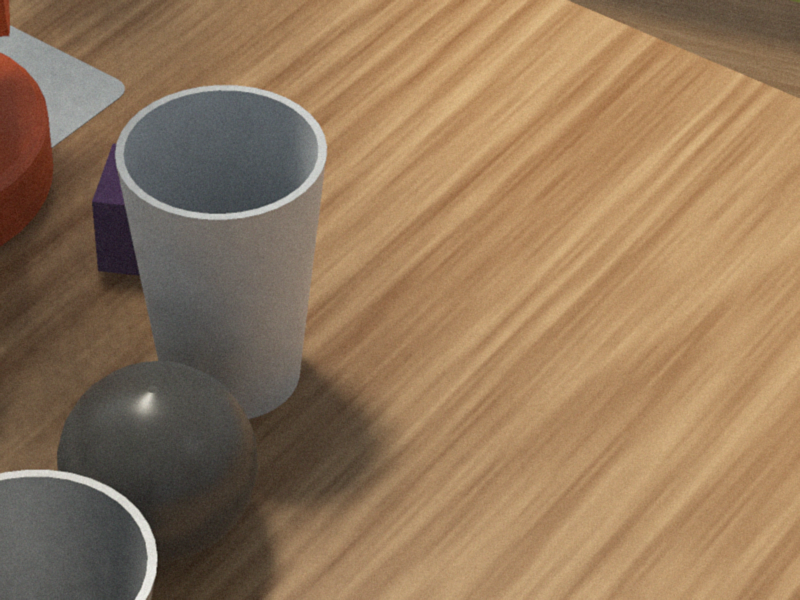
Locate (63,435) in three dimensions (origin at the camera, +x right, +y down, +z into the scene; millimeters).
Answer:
(-120, 48, 988)

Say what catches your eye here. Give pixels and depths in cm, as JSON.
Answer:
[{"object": "ball", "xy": [166, 451], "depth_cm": 96.4}]

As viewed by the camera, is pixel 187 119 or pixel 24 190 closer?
pixel 187 119

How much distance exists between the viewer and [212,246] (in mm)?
992

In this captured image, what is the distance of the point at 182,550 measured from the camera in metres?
0.98

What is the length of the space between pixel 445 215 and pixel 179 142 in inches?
6.06

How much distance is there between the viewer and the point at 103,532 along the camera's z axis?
3.092 ft

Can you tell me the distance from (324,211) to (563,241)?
10.1 centimetres

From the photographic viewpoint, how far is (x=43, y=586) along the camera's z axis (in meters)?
0.96

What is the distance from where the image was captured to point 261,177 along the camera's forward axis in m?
1.06

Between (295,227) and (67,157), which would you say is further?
(67,157)

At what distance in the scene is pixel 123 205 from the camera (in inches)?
43.41

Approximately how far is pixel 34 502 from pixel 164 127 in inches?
6.53

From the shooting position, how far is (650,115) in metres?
1.21

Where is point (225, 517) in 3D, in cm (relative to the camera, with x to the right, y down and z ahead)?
(-6.2, 7.7, 98.3)

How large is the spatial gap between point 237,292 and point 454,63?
258mm

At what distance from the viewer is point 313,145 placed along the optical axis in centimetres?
102.2

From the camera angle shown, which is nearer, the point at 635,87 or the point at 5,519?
the point at 5,519
